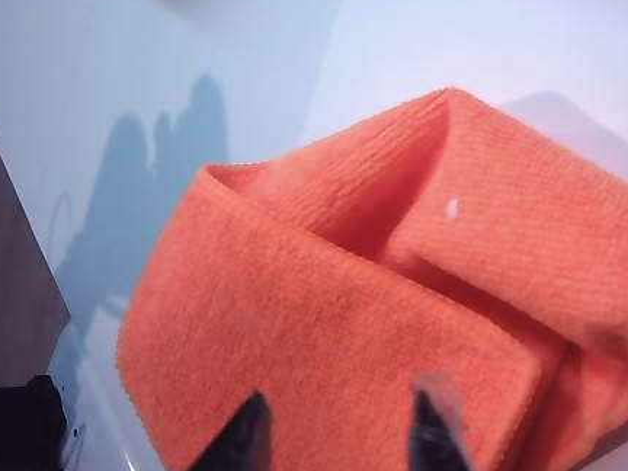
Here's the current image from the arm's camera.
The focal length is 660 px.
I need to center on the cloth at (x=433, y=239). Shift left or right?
right
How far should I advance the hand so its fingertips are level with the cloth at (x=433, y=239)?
about 7.1 cm
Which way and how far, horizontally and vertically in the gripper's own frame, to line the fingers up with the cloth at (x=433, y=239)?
1.5 cm to the right / 2.8 cm down
